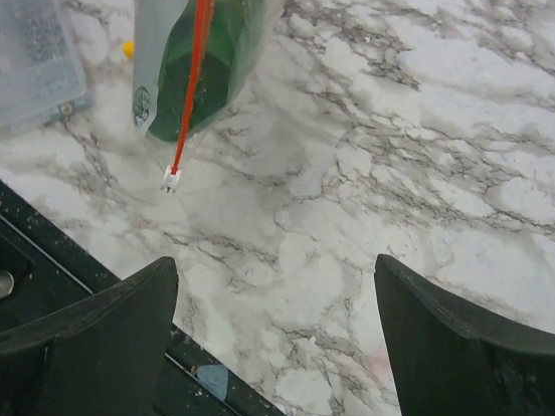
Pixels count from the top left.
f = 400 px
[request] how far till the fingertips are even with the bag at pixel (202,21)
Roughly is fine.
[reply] approx. 5 in
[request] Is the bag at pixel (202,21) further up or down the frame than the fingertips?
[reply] up
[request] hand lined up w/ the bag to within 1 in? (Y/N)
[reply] N
